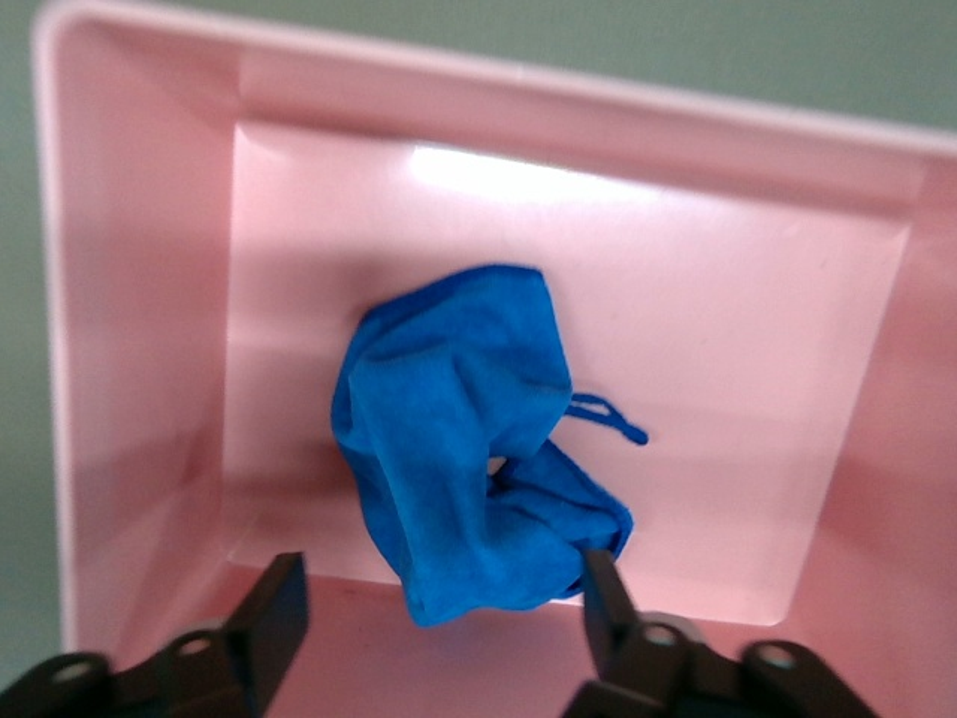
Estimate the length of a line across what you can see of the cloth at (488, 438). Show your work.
True size ≈ 14.8 cm
Edge pixels: (426, 287), (554, 597)
Size in pixels = √((554 - 426)² + (597 - 287)²) = 335 px
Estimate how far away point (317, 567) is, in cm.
29.7
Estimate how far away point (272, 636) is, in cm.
12.8
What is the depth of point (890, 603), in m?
0.24
